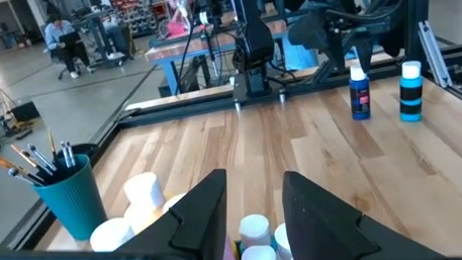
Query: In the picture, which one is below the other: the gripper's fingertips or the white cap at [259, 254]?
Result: The white cap at [259, 254].
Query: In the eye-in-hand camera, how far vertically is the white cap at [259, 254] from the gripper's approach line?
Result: 0.118 m down.
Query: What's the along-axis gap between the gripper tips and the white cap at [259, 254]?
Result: About 0.109 m.
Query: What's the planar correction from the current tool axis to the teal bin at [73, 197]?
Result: 0.218 m to the left, then 0.176 m down.
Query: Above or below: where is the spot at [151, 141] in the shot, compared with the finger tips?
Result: Above.
